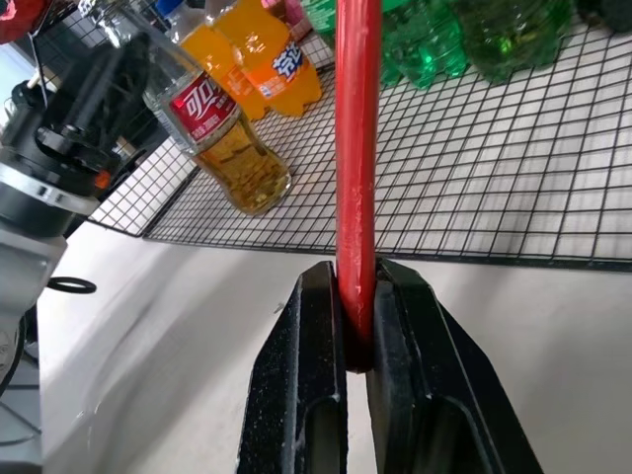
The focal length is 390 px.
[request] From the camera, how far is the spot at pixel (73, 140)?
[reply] 22.8 centimetres.
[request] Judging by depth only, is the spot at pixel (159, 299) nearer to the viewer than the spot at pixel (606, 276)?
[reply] No.
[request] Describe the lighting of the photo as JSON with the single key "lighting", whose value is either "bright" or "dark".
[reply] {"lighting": "bright"}
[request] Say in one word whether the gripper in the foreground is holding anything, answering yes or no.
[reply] Yes
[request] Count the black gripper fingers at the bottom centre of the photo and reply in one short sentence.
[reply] There are two black gripper fingers.
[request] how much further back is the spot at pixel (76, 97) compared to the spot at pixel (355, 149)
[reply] 15.4 centimetres.
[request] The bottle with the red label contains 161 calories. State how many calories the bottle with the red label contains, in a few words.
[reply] 161 calories
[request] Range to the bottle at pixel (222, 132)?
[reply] 27.5 centimetres.
